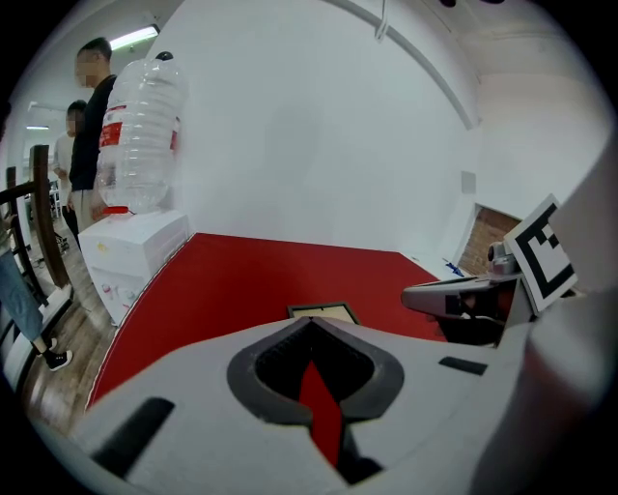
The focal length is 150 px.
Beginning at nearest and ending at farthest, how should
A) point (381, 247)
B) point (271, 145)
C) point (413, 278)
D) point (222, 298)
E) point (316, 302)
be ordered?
point (222, 298) < point (316, 302) < point (271, 145) < point (413, 278) < point (381, 247)

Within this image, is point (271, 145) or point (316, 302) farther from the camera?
point (271, 145)

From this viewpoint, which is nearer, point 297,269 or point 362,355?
point 362,355

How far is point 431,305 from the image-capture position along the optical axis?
0.375 feet

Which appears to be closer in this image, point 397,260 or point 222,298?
point 222,298

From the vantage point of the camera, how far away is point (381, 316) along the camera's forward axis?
1.113ft

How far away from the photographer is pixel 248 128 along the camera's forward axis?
0.427 meters

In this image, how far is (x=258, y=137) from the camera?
0.454 meters

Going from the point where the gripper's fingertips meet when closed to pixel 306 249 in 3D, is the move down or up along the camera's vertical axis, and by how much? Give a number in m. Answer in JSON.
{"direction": "up", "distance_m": 0.043}

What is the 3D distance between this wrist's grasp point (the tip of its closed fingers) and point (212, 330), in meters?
0.222

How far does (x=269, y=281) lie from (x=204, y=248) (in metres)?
0.272

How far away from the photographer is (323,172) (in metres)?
0.585

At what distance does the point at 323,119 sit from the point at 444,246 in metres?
1.544

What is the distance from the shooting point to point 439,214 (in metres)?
0.944

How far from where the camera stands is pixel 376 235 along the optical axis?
819 mm

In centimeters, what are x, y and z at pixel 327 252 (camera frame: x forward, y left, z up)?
(65.7, -8.3, -2.4)

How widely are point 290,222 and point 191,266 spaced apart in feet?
1.362

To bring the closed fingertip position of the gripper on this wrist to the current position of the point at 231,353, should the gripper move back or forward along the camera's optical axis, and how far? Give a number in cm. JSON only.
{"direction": "back", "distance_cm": 5.2}

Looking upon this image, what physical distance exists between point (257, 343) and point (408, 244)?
1.160 meters

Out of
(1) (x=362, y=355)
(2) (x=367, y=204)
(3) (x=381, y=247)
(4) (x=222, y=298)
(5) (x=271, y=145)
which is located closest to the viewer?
(1) (x=362, y=355)

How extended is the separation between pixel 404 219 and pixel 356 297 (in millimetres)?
725

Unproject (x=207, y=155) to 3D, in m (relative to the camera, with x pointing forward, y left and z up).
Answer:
(0.419, 0.377, 0.341)

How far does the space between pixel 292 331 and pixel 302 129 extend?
0.658 metres

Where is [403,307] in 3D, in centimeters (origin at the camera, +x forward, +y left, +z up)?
(38.6, -28.9, -18.7)

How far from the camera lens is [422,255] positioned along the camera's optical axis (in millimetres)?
1015

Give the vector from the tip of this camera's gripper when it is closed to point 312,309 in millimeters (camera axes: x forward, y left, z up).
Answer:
(199, 2, -85)

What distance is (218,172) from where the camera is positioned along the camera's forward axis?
461 mm
